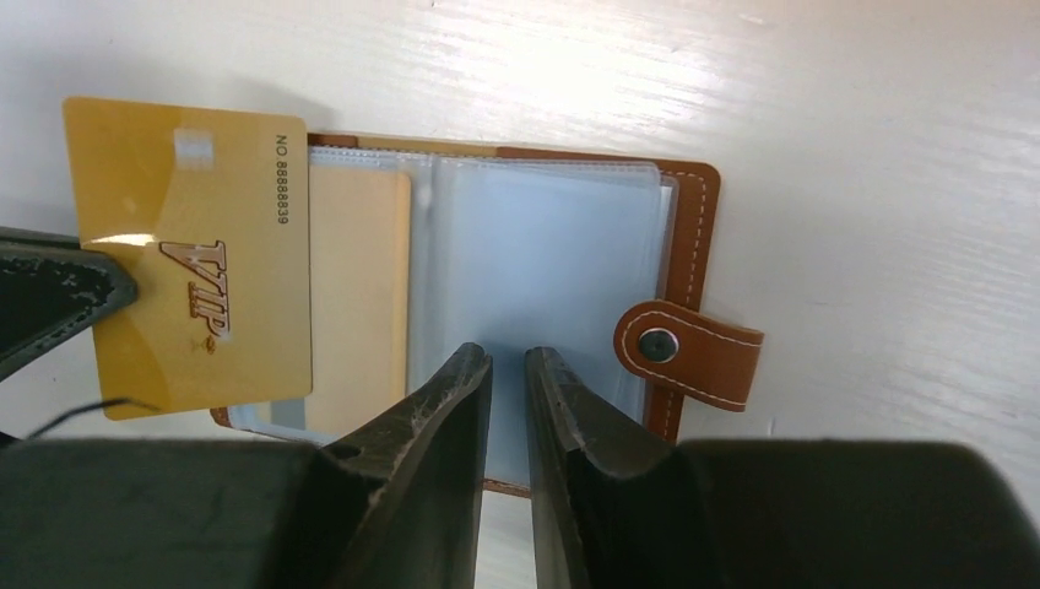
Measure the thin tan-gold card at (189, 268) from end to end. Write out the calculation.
Actual span: about 8.6 cm
Edge pixels: (185, 109), (193, 409)
Span in the image = sqrt((193 - 185)^2 + (409 - 109)^2) = 300 px
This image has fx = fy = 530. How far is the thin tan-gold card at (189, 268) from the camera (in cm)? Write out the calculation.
Distance from the camera = focal length * actual span / span in the image = 530 * 8.6 / 300 = 15.2 cm
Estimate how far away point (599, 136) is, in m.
0.14
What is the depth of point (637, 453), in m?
0.07
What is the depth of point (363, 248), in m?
0.16
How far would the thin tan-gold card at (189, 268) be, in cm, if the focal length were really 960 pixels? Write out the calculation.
Distance from the camera = focal length * actual span / span in the image = 960 * 8.6 / 300 = 27.5 cm
